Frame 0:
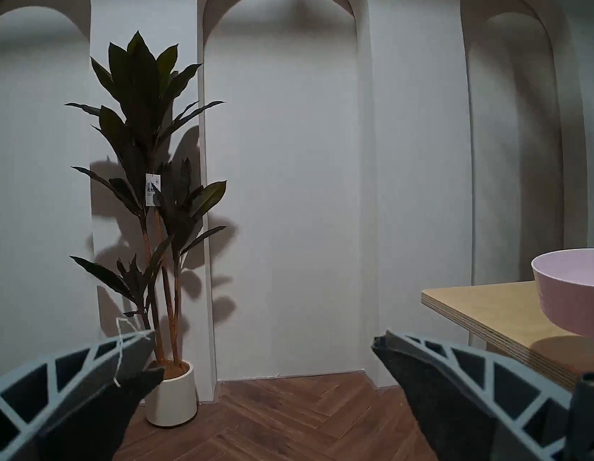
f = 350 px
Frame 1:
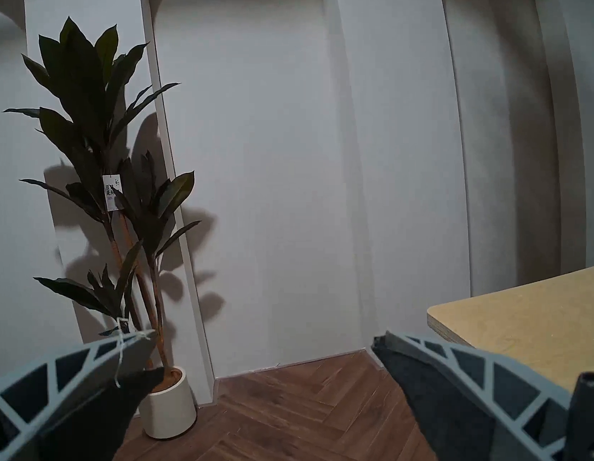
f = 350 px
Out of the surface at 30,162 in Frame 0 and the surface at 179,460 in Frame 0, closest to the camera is the surface at 179,460 in Frame 0.
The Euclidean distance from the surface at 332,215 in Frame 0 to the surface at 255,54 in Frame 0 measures 0.90 meters.
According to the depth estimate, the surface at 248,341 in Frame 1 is 1.69 meters from the camera.
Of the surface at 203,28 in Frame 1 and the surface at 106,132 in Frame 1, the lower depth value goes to the surface at 106,132 in Frame 1.
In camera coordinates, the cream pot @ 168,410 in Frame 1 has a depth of 1.24 meters.
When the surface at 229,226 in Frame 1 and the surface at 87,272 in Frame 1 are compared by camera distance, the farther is the surface at 229,226 in Frame 1.
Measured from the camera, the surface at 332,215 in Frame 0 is 1.79 meters away.
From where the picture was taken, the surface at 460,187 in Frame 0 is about 1.68 meters away.
